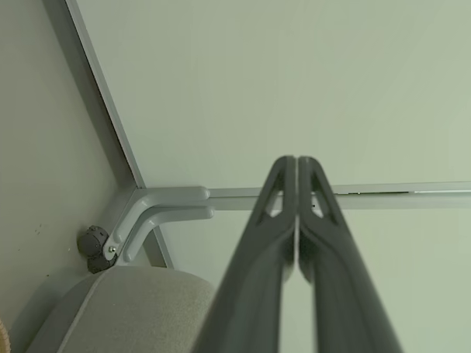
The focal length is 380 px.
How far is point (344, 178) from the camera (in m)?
0.890
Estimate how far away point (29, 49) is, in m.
0.674
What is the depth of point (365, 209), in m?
0.938
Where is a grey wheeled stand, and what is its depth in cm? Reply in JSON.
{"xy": [158, 207], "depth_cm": 95.2}
